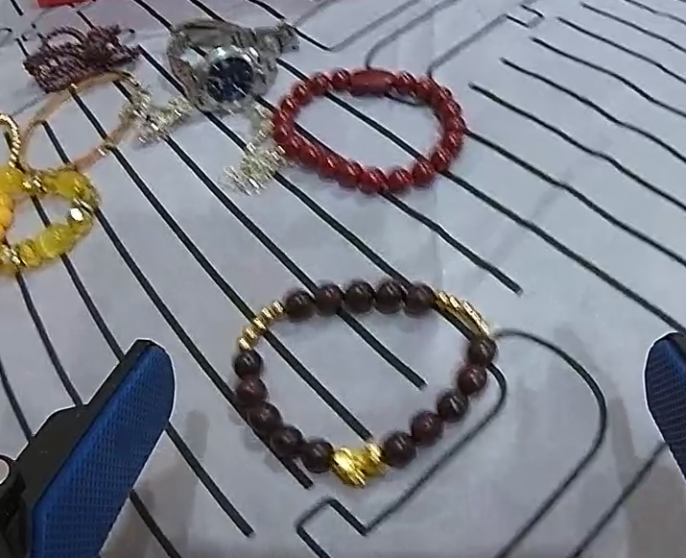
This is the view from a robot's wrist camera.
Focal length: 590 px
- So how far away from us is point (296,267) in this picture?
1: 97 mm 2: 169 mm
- 2: 169 mm
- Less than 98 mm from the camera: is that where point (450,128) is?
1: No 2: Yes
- 1: No
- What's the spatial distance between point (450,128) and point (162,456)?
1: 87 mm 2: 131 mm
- 2: 131 mm
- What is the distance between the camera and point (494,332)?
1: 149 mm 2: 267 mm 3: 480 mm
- 1: 149 mm
